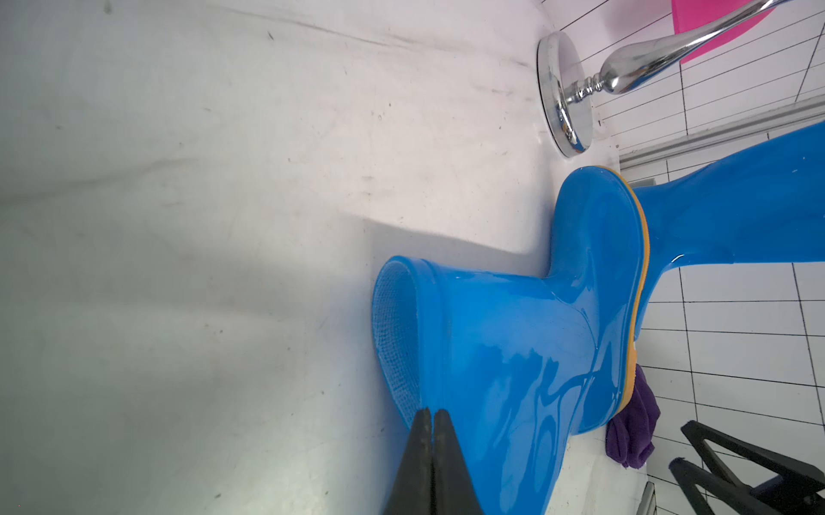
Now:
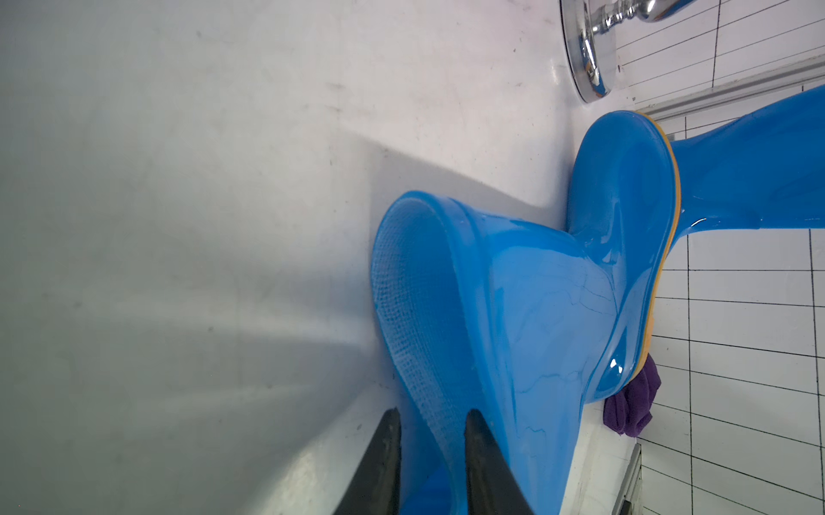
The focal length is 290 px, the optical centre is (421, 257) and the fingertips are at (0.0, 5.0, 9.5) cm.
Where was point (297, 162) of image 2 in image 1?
[331, 238]
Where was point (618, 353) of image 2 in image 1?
[601, 385]
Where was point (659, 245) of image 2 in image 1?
[632, 284]
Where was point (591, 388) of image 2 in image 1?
[576, 419]
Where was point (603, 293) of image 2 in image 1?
[578, 330]
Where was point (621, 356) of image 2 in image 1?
[606, 388]
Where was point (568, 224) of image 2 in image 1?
[550, 266]
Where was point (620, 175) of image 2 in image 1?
[590, 223]
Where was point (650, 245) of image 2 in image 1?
[623, 284]
